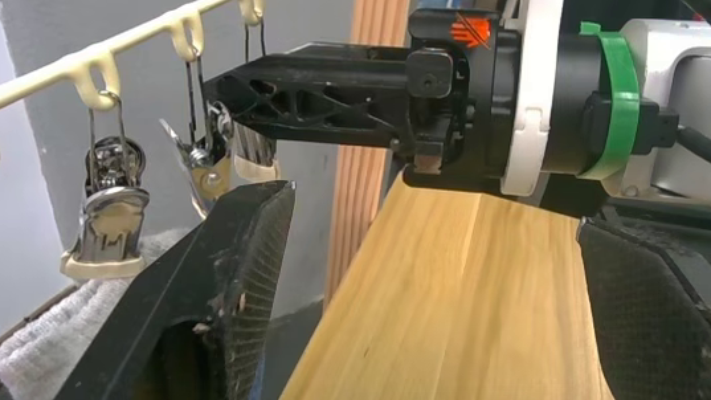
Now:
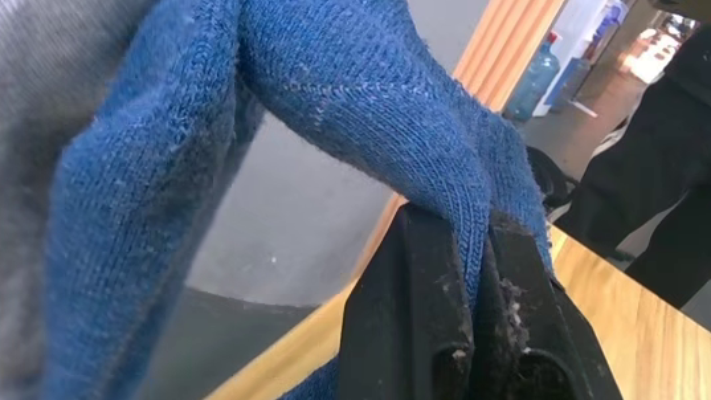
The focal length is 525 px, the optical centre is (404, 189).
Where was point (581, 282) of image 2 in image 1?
[501, 228]
